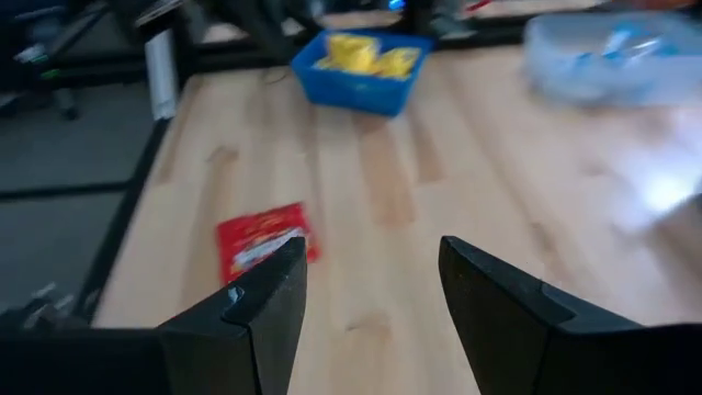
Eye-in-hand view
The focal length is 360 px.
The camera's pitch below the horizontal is 47°.
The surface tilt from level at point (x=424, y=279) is 0°.
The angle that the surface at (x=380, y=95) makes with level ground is 84°.
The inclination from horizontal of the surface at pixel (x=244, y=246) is 3°.
